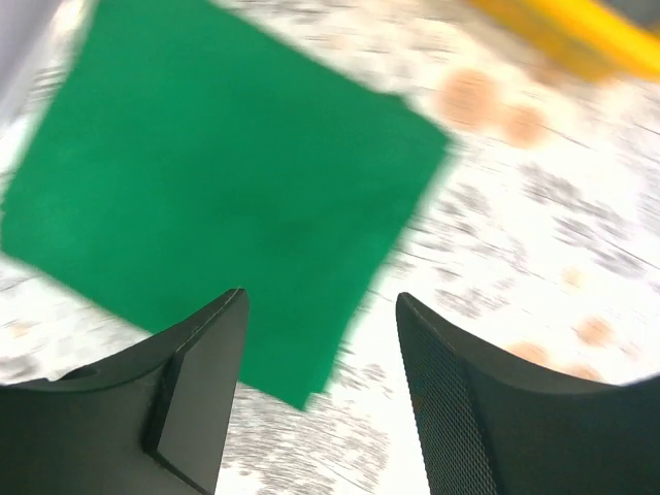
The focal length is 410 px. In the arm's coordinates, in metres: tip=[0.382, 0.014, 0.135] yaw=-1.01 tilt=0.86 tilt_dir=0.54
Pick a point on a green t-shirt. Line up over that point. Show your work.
Green t-shirt: at (227, 196)
Spot straight below the gripper: (316, 275)
Offset right in the image ≈ -0.056 m
Offset up in the image ≈ 0.050 m
Image right, in the arm's axes = (cos(yaw), sin(yaw)) = (cos(-1.01), sin(-1.01)) = (0.532, -0.847)
Image up, in the arm's axes = (-sin(yaw), cos(yaw)) = (0.847, 0.532)
Move = offset right × image right + offset up × image up = -0.056 × (0.532, -0.847) + 0.050 × (0.847, 0.532) = (0.013, 0.074) m
New position = tip + move = (0.382, 0.014) + (0.013, 0.074) = (0.395, 0.088) m
Distance to move = √(0.013² + 0.074²) = 0.075 m
Lined up already (within 0.02 m)? 0.075 ≥ 0.02, so no
